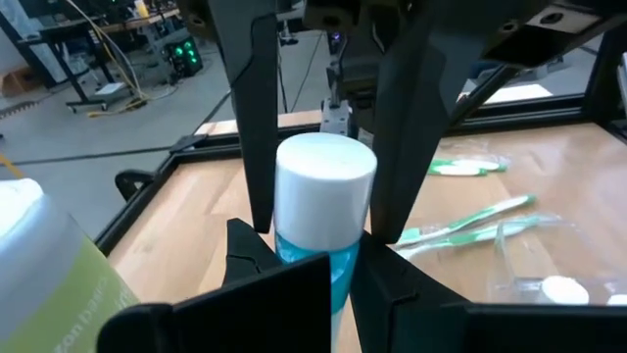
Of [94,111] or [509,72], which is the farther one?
[94,111]

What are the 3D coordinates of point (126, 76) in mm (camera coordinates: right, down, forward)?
(-2380, -1295, 3957)

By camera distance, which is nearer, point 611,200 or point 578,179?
point 611,200

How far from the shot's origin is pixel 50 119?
3.904 metres

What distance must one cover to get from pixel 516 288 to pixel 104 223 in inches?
87.31

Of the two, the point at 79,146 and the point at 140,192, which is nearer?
the point at 140,192

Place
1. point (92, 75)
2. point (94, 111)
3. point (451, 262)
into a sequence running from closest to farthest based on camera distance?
point (451, 262) → point (94, 111) → point (92, 75)

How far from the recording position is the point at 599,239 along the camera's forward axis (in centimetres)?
32.6

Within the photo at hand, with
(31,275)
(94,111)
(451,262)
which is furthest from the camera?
(94,111)

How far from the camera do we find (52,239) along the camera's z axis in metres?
0.142

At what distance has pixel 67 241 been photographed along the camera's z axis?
0.494 feet

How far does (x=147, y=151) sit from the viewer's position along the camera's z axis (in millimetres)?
2685

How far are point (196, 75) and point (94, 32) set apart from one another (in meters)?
1.206

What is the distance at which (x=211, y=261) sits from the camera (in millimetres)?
390

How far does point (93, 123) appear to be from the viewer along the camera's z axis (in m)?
3.509

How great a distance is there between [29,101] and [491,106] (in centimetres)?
610.2

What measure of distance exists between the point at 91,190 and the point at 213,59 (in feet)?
10.964

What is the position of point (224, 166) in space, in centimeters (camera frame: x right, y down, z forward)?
(-16.7, -2.5, 58.0)

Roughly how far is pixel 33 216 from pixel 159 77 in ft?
15.769

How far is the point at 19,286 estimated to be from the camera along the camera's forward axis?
0.124m

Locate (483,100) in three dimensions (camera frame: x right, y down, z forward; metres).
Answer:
(0.265, -0.126, 0.499)

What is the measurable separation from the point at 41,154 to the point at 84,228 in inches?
67.52

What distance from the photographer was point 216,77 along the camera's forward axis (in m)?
4.154
